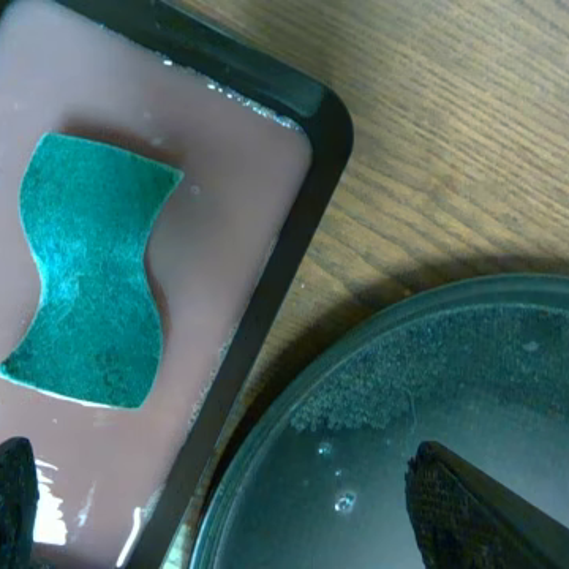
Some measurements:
In your own frame, how far and which ways do you need to move to touch the green sponge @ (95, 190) in millimeters? Positive means left and down and forward.
=> [56, -10, 150]
